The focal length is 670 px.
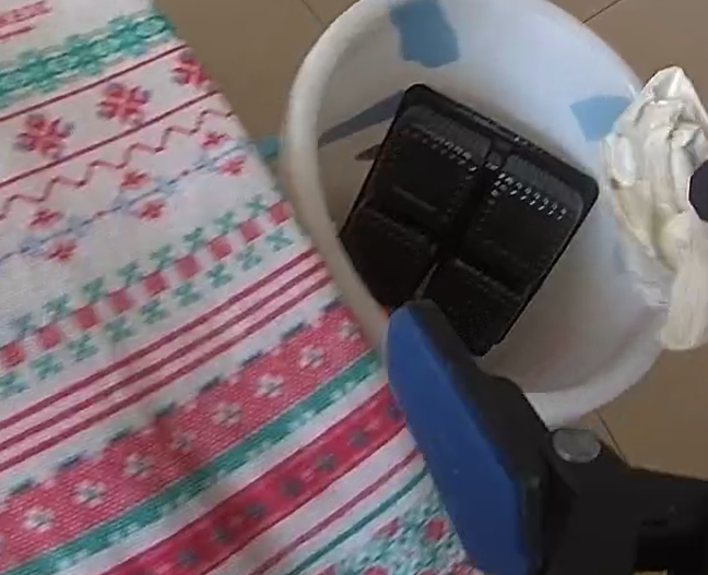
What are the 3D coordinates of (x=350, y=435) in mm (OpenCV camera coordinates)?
(0, 43, 191)

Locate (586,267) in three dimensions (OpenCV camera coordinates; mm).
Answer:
(121, -5, 336)

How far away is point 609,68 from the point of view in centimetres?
29.1

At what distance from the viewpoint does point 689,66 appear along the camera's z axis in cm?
85.8

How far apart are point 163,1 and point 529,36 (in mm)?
423

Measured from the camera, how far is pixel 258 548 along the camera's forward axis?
171 mm

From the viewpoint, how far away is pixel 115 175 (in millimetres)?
188

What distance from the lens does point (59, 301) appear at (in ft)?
0.551

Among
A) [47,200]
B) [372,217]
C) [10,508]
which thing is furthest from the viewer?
[372,217]

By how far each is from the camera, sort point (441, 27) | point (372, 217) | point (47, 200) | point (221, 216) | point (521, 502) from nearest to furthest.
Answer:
point (521, 502) → point (47, 200) → point (221, 216) → point (441, 27) → point (372, 217)

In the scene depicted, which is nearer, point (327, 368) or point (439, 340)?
point (439, 340)

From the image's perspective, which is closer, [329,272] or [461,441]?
[461,441]

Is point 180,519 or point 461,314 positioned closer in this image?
point 180,519

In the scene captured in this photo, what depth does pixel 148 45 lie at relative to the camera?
208 millimetres

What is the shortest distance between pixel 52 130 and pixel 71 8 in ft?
0.172

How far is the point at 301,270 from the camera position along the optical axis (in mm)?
201

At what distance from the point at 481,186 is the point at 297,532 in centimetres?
19.7

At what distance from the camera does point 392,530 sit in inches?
7.30

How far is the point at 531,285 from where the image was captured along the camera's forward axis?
0.339m

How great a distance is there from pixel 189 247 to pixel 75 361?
4.8 centimetres

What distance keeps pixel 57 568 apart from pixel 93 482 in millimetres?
25

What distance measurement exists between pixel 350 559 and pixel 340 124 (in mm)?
228

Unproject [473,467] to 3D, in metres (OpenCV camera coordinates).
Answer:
(0.017, 0.025, 0.091)
